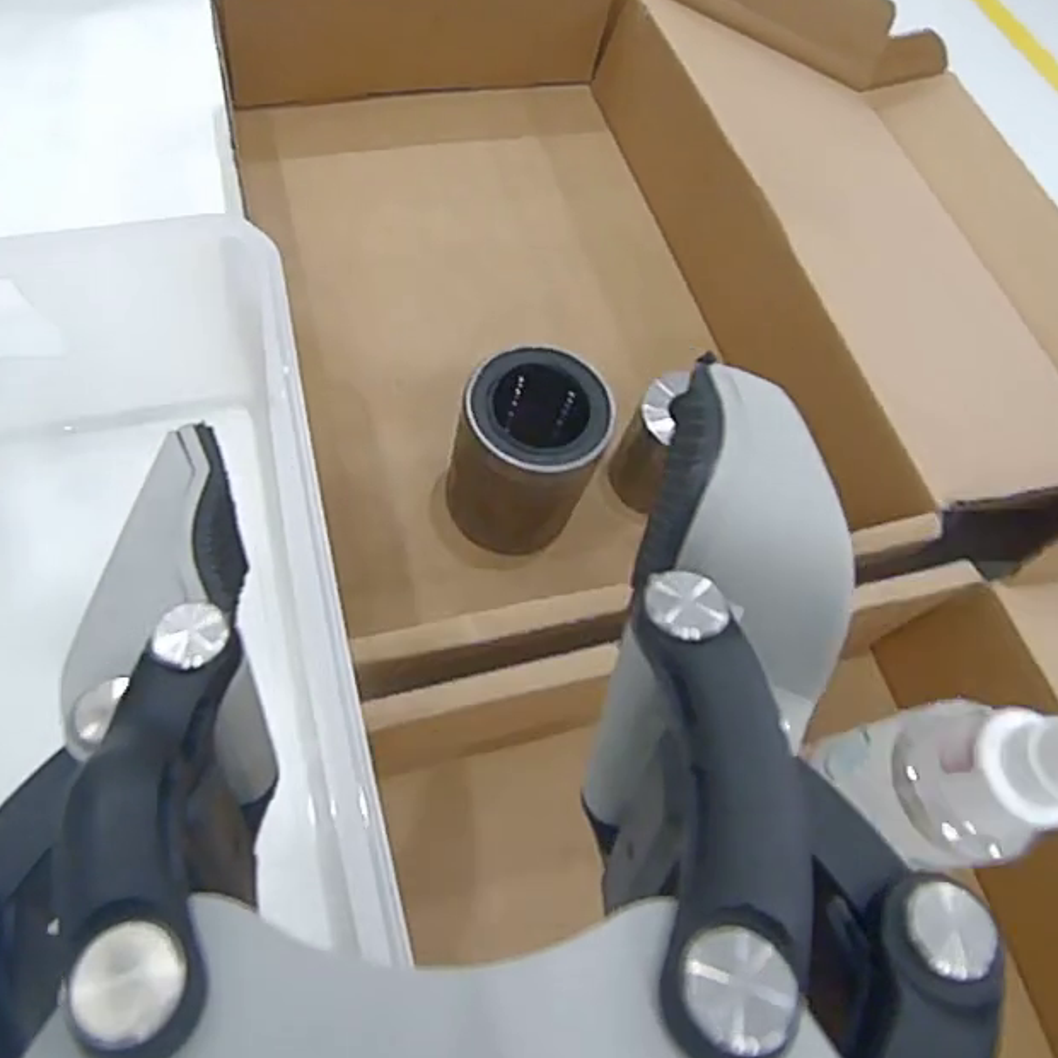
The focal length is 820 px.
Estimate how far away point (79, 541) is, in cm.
30.4
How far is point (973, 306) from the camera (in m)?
0.402
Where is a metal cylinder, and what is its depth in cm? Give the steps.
Position in the image: (509, 405)
Opposite edges: (456, 435), (595, 465)
Size in pixels = √((595 - 456)² + (465 - 435)²) = 142 px
Real size ≈ 4.7 cm
Distance from the camera = focal length × real size / size in pixels = 820 × 4.7 / 142 = 27.1 cm
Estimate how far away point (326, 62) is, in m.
0.414
